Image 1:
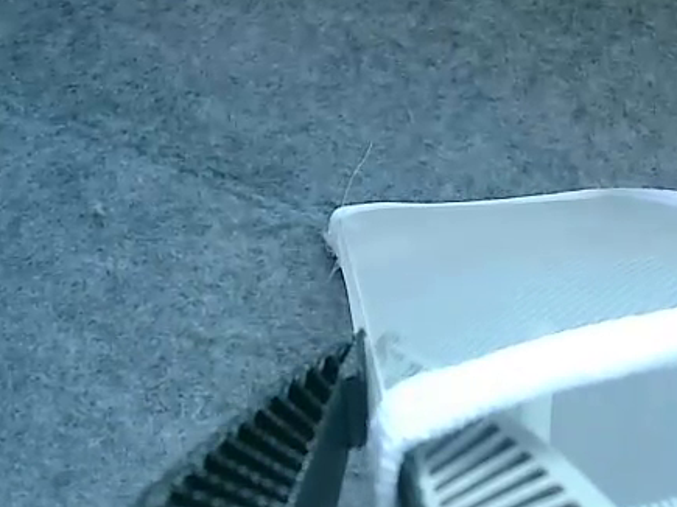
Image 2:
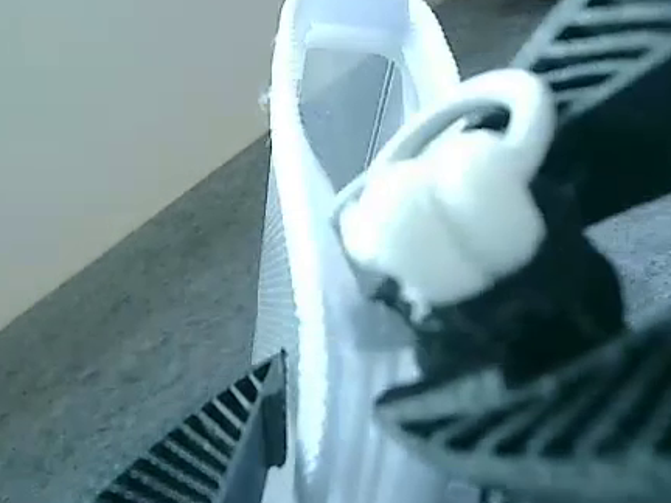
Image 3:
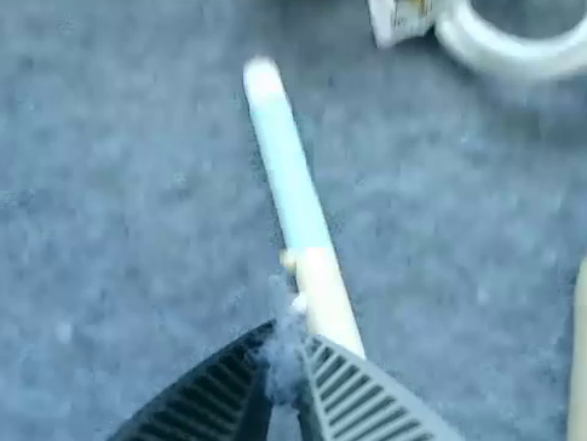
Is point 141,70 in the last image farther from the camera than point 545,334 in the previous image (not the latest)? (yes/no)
yes

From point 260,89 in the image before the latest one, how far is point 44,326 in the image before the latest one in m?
0.233

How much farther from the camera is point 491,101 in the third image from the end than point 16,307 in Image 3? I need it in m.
0.163

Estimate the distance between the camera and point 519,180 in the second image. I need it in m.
0.077

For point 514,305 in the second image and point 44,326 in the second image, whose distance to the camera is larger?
point 44,326 in the second image

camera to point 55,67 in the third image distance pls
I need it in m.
0.167

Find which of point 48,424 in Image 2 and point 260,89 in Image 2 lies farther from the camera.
point 260,89 in Image 2

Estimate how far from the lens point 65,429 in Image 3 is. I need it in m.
0.141

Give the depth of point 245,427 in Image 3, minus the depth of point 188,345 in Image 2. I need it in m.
-0.294

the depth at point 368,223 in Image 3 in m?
0.141

